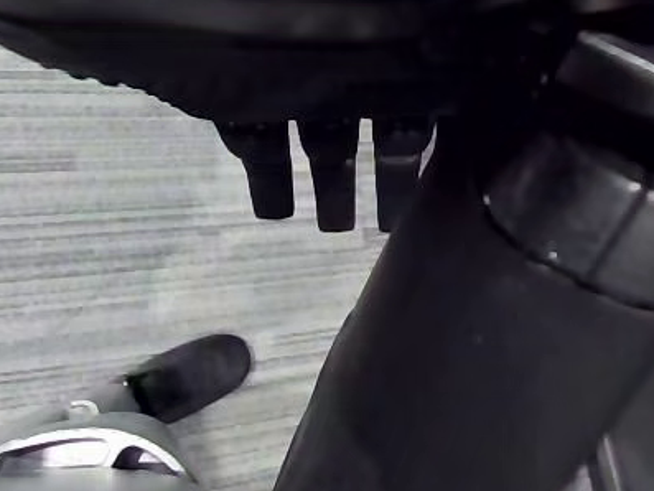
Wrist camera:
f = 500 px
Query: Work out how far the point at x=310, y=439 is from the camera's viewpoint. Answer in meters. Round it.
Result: Depth: 0.10 m.
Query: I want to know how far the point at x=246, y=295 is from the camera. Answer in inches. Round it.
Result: Looks like 23 in.
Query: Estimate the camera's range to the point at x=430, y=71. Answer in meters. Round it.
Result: I'd say 0.06 m.
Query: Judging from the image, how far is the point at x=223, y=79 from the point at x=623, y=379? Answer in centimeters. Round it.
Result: Somewhere around 7 cm.
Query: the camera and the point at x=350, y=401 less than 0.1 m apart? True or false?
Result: True.
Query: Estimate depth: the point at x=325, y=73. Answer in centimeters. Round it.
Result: Depth: 7 cm.
